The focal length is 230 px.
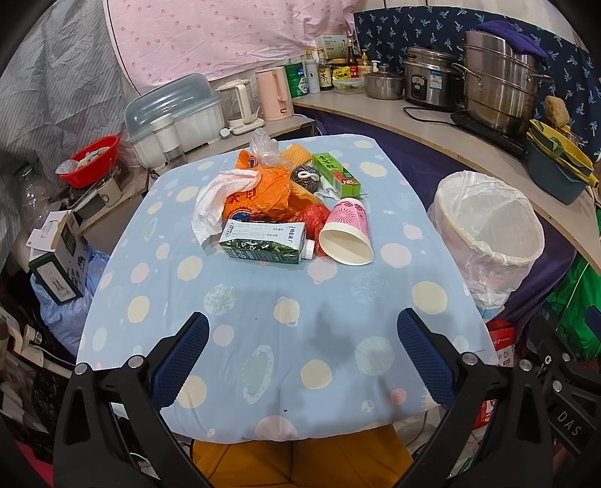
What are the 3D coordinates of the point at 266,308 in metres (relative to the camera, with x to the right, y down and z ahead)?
(-0.045, 0.083, 0.288)

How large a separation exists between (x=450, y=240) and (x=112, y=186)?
997mm

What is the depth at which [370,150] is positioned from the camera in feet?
1.781

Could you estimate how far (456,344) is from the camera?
0.717 ft

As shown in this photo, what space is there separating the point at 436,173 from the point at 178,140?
0.862 m

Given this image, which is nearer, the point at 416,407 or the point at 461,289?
the point at 416,407

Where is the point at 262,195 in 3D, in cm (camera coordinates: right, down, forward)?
(-5.9, -7.2, 33.9)

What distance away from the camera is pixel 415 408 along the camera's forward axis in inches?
7.08

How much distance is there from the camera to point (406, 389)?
0.196 metres

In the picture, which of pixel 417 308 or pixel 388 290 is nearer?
pixel 417 308

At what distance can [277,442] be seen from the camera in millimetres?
178

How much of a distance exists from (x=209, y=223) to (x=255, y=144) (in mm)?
205

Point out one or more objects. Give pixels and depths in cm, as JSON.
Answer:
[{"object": "table", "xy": [263, 349], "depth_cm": 25.0}]

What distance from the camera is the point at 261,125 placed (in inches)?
33.63

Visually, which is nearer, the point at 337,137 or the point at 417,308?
the point at 417,308

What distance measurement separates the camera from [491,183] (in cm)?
37.1

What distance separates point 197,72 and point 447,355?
1.167 metres

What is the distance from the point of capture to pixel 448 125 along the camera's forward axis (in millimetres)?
577
